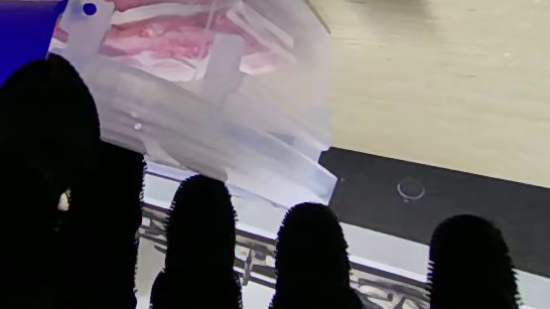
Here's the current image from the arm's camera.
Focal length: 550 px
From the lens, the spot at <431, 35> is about 20.8 cm away.
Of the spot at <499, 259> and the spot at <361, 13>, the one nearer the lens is the spot at <499, 259>.
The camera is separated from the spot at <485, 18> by 18.7 cm.
